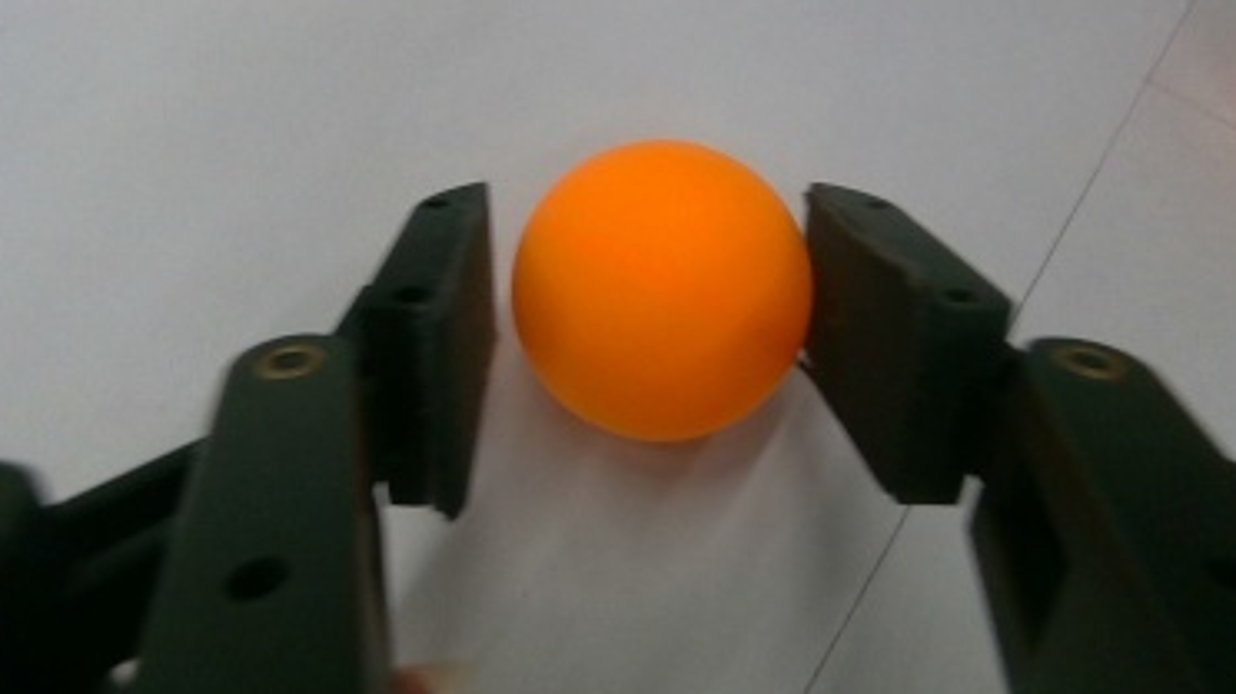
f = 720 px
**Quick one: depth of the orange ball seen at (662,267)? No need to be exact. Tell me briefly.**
About 3 inches.

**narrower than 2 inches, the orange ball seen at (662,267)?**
yep

